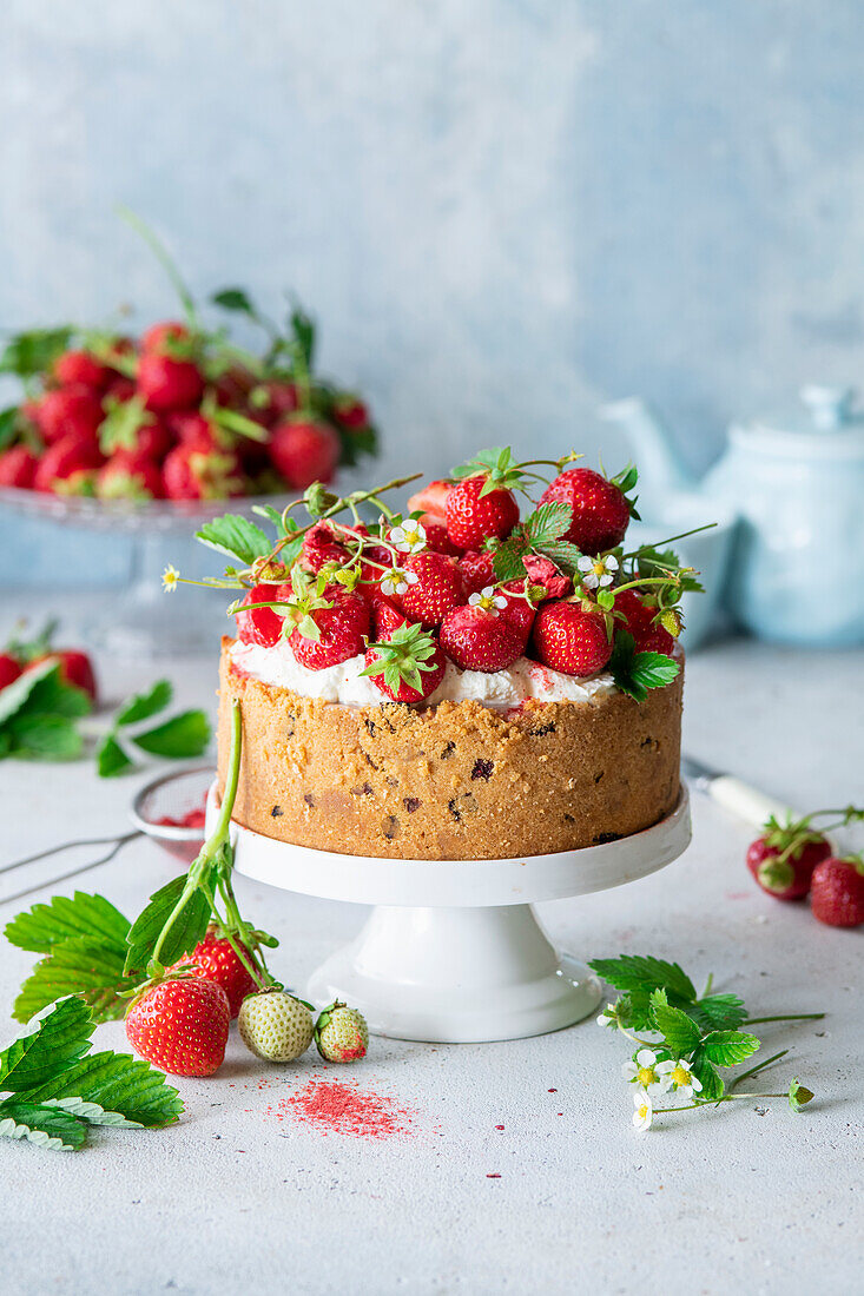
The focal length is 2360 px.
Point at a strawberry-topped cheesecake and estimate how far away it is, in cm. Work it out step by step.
Pixel: (454, 668)
Endpoints: (221, 679), (680, 652)
Span in pixels = √((680 - 221)² + (679 - 652)²) = 460 px
Real span ≈ 16.7 cm
Distance from the camera = focal length · real span / span in pixels = 2360 · 16.7 / 460 = 85.7 cm
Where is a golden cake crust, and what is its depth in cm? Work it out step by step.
Pixel: (449, 772)
Endpoints: (219, 767), (679, 775)
Span in pixels = √((679 - 219)² + (775 - 767)²) = 460 px
Real span ≈ 16.7 cm
Distance from the camera = focal length · real span / span in pixels = 2360 · 16.7 / 460 = 85.7 cm
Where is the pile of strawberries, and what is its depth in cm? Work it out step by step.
Pixel: (465, 582)
Endpoints: (235, 606), (674, 579)
Span in pixels = √((674 - 235)² + (606 - 579)²) = 440 px
Real span ≈ 16.0 cm
Distance from the camera = focal length · real span / span in pixels = 2360 · 16.0 / 440 = 85.8 cm
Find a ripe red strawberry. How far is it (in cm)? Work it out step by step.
Pixel: (180, 1025)
Endpoints: (126, 1024), (228, 1026)
Span in pixels = √((228 - 126)² + (1026 - 1024)²) = 102 px
Real span ≈ 3.7 cm
Distance from the camera = focal length · real span / span in pixels = 2360 · 3.7 / 102 = 85.6 cm
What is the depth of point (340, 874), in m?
0.855
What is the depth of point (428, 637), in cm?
83.3
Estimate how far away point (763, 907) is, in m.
1.055
